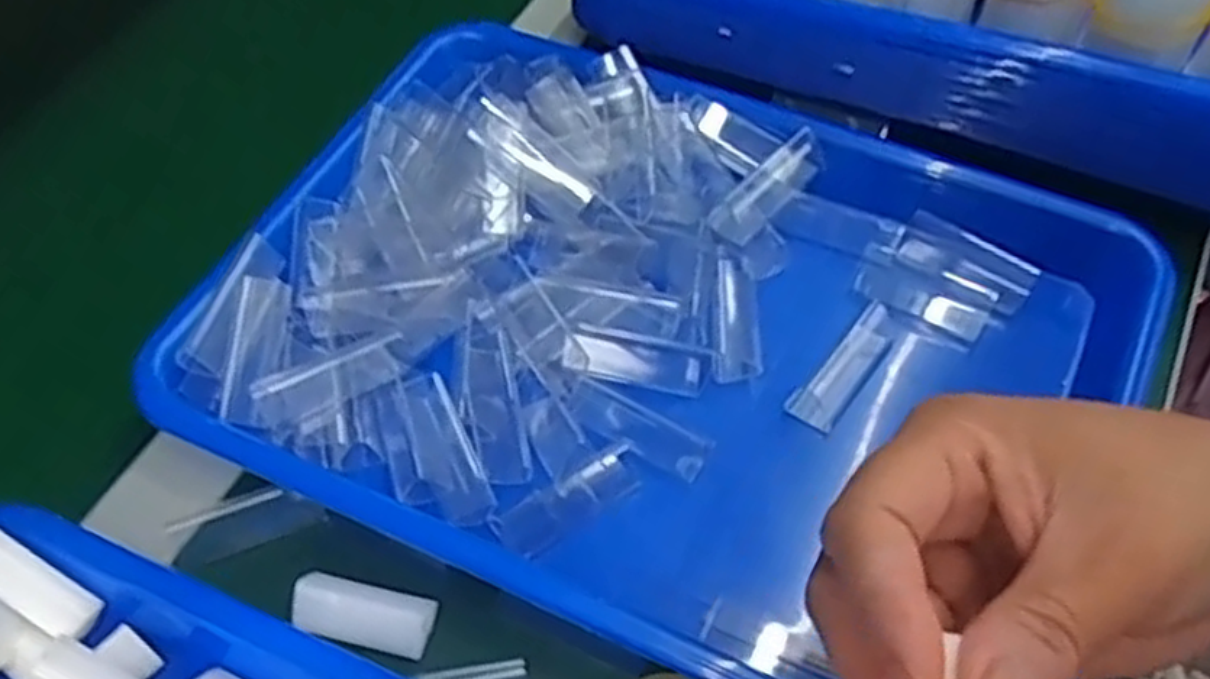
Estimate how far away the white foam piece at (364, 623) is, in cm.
33.6
